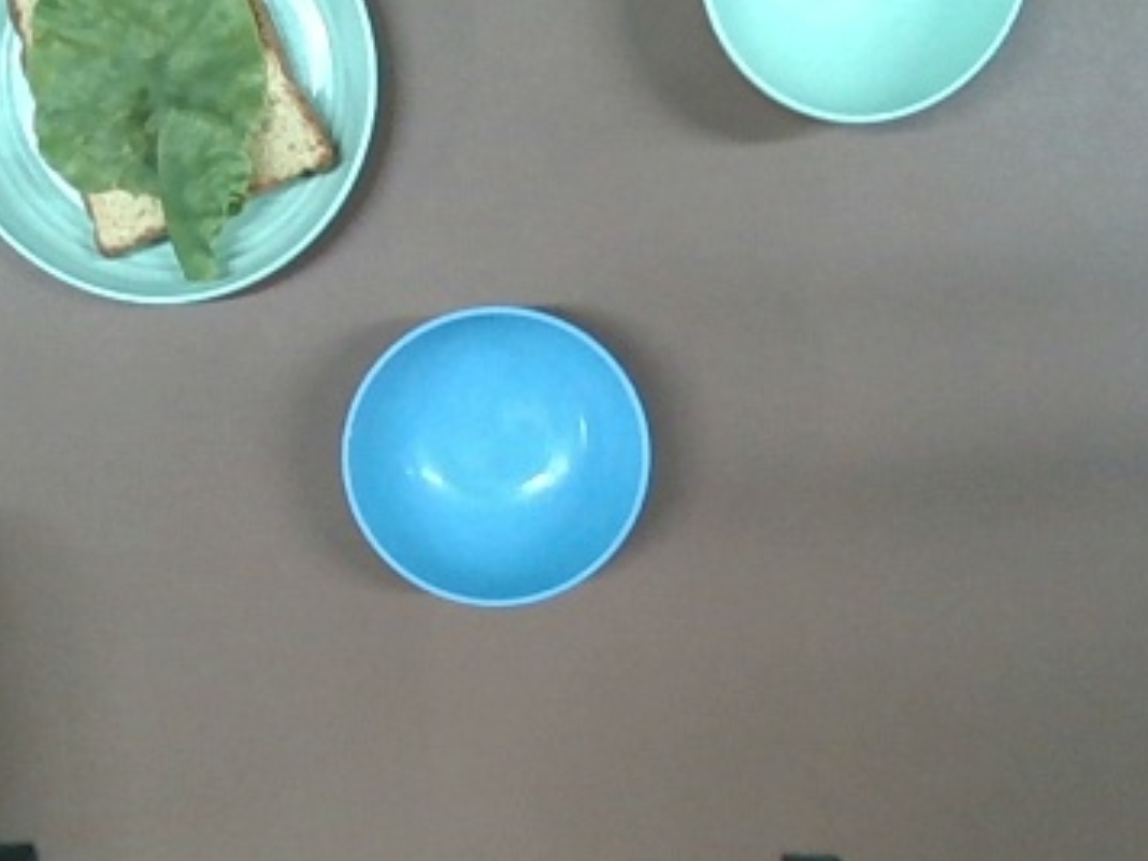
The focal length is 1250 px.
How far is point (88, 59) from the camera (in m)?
0.545
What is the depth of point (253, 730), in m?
0.640
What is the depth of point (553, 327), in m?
0.555
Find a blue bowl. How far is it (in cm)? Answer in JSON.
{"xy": [498, 436], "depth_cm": 59.8}
